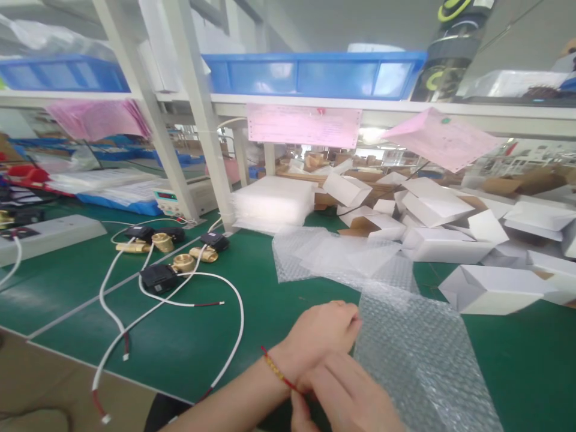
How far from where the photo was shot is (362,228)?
0.64 meters

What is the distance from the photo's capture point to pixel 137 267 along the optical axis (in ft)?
1.80

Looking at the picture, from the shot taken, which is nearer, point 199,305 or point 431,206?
point 199,305

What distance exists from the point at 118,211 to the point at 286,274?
2.557 feet

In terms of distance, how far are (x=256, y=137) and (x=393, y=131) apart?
0.926 feet

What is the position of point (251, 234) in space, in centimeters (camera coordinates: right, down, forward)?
(-11.4, 7.8, 63.8)

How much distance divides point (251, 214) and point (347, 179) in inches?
15.38

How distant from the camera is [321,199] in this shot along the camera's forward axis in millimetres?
875

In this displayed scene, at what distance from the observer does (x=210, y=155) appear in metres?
0.50

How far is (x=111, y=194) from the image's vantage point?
76.1 cm

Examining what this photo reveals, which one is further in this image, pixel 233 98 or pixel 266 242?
pixel 266 242

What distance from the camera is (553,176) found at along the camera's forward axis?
61.3 centimetres

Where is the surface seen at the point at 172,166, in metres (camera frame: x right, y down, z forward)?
(-0.313, -0.183, 0.577)

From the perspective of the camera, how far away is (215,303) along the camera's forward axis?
1.275 ft

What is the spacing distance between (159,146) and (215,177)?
0.17 meters

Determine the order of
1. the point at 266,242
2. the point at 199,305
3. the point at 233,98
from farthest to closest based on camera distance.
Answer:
the point at 266,242 → the point at 233,98 → the point at 199,305

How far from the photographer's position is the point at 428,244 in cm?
44.4

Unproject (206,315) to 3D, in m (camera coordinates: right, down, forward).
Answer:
(-0.147, 0.244, 0.369)

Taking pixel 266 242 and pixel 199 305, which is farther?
pixel 266 242

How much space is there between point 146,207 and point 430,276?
952mm

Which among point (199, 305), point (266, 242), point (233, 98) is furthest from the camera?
point (266, 242)

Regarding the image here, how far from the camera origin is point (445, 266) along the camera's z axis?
490 millimetres

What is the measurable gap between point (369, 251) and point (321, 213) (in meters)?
0.36
